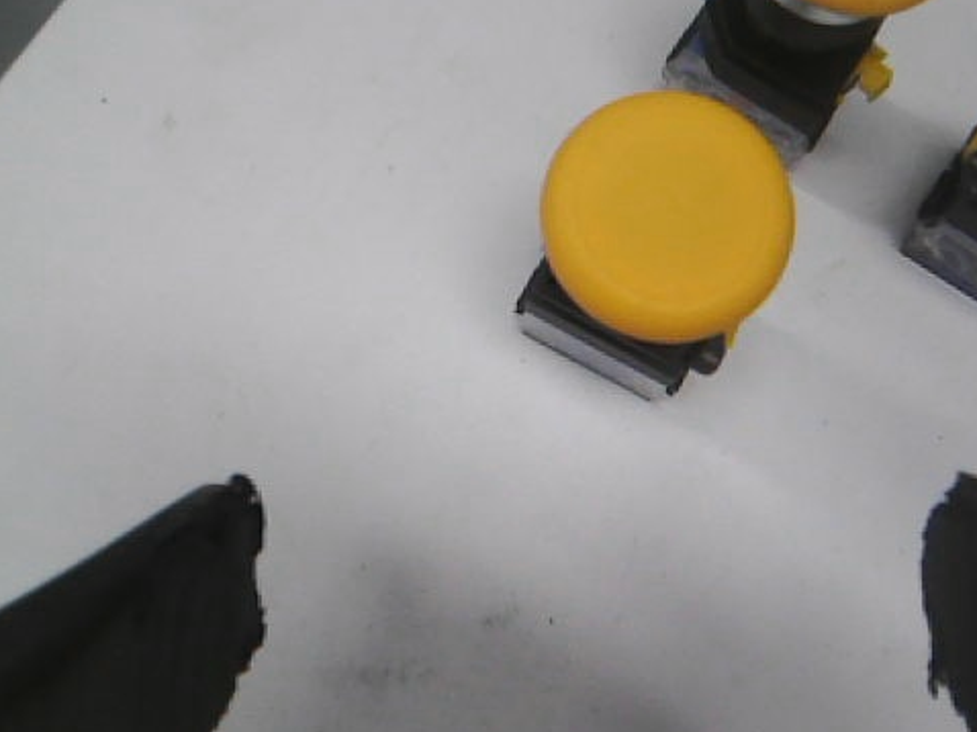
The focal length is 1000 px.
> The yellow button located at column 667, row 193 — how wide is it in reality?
~4 cm.
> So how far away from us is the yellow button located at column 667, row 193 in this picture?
~15 cm.
